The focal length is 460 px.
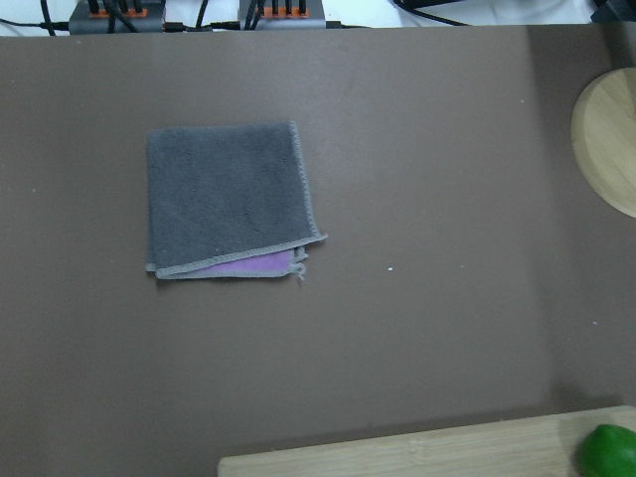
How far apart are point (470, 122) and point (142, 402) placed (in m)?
0.360

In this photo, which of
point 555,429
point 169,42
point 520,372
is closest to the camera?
point 555,429

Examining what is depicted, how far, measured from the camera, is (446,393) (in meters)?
0.364

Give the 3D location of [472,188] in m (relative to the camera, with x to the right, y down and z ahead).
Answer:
(0.135, -0.043, 0.405)

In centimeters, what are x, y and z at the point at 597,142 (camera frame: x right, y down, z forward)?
(25.2, -8.6, 41.6)

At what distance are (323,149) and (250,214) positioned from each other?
3.41 inches

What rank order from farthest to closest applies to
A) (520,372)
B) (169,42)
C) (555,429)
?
(169,42)
(520,372)
(555,429)

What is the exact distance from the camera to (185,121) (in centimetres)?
38.8

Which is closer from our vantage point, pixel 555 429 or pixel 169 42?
pixel 555 429

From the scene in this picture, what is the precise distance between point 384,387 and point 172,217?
0.212 m

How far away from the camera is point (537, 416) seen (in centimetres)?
36.8

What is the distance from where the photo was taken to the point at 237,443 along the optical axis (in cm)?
34.0

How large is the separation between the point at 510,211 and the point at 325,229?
0.165 metres

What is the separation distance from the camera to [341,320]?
1.206ft

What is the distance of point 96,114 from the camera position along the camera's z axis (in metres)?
0.381

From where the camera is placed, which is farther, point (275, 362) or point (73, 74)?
point (73, 74)

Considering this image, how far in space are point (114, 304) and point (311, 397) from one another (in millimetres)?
166

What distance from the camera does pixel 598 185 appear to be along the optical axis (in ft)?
1.353

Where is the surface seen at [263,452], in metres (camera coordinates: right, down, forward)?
(-0.041, 0.160, 0.340)

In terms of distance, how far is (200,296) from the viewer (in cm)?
35.9

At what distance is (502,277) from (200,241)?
25.2cm

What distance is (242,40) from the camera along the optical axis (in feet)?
1.347
